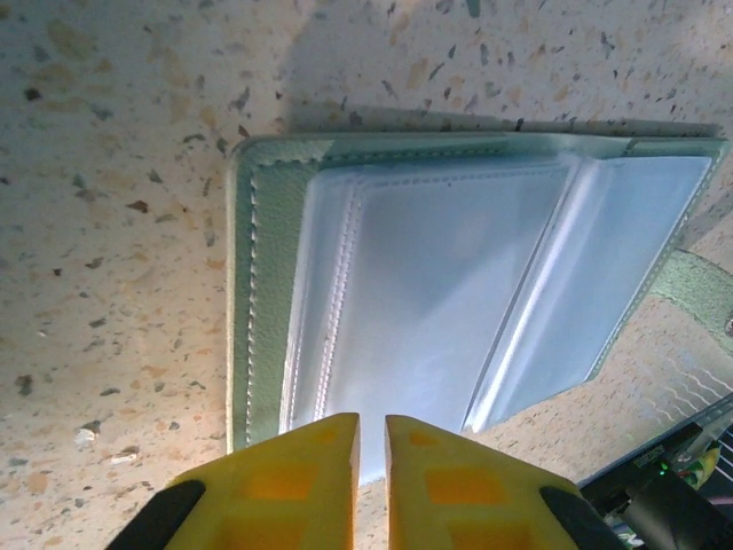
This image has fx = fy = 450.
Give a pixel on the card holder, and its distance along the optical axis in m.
(458, 264), 0.10 m
